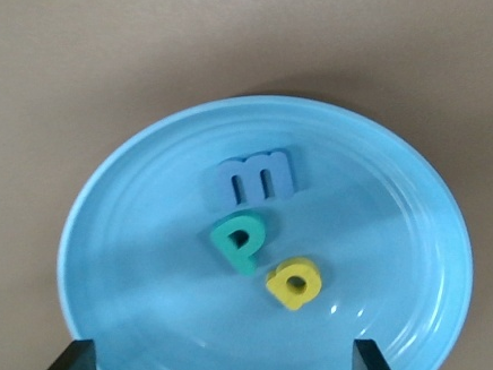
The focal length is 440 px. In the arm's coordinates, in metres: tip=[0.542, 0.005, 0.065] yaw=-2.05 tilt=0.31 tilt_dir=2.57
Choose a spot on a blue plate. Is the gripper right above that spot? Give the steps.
Blue plate: at (114, 303)
Spot straight below the gripper: (235, 265)
Gap right in the picture ≈ -0.062 m
Gap up in the picture ≈ -0.021 m
Picture right, in the arm's axes = (cos(yaw), sin(yaw)) = (cos(-2.05), sin(-2.05)) = (-0.461, -0.887)
Picture up, in the arm's axes = (-sin(yaw), cos(yaw)) = (0.887, -0.461)
Move = gap right × picture right + gap up × picture up = -0.062 × (-0.461, -0.887) + (-0.021) × (0.887, -0.461) = (0.010, 0.065) m
Goal = tip + move = (0.542, 0.005) + (0.010, 0.065) = (0.552, 0.070) m
Distance to move = √(0.010² + 0.065²) = 0.066 m
Lined up (within 0.02 m)? 0.066 ≥ 0.02, so no
